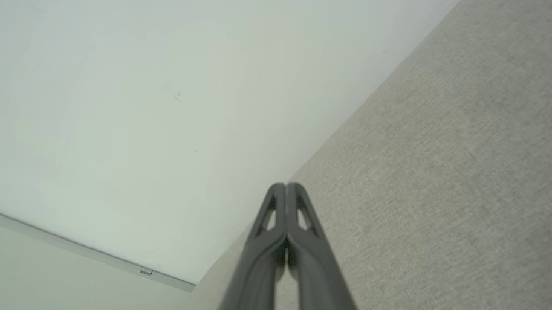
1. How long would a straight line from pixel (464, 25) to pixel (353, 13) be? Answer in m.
0.246
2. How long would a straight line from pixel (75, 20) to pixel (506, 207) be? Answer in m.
0.718
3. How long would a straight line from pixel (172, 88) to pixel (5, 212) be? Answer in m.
0.706
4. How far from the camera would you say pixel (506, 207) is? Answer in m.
0.172
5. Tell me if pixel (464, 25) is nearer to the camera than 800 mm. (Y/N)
Y.
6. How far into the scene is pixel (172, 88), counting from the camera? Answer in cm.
63.0
